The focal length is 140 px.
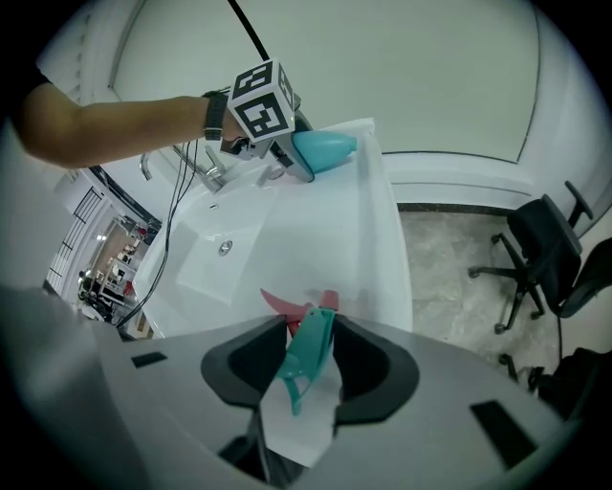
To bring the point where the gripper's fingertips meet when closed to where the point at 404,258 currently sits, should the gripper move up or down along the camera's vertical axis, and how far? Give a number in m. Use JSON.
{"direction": "up", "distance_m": 0.041}

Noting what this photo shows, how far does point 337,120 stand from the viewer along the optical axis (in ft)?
2.534

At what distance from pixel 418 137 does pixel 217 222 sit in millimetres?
1279

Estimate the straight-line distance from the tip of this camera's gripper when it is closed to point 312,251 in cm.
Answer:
9.5

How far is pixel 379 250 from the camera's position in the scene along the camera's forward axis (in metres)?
0.142

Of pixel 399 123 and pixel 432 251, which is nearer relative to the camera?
pixel 399 123

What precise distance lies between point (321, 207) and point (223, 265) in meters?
0.415

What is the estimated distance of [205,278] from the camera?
17.91 inches

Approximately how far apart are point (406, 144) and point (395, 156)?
11.8 centimetres

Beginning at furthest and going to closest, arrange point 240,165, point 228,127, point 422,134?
point 422,134
point 240,165
point 228,127

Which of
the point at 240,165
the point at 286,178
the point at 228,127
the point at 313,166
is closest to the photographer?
the point at 228,127

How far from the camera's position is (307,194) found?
24.6 cm

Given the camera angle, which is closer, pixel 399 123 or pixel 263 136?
pixel 263 136

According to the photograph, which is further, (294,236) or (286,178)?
(286,178)

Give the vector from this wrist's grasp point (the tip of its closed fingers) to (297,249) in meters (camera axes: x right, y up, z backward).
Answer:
(-0.009, 0.049, -0.094)

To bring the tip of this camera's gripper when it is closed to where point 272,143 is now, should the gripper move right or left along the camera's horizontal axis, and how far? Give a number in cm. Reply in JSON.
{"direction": "left", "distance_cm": 4.8}

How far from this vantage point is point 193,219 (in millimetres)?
560

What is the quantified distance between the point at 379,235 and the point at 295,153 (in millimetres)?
186

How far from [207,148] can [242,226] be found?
0.289m

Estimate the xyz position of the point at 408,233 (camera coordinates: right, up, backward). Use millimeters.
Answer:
(736, 91, -937)

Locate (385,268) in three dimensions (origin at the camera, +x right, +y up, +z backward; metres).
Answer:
(0.074, -0.021, -0.129)

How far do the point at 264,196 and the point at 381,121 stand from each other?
3.113 ft

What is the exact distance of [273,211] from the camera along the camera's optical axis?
0.275 metres

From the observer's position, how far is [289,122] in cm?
15.6

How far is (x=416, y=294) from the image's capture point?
76.1 cm

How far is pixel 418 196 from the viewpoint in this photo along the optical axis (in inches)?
33.69

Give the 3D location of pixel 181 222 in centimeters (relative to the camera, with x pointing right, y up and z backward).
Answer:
(-63.5, 11.8, -57.2)
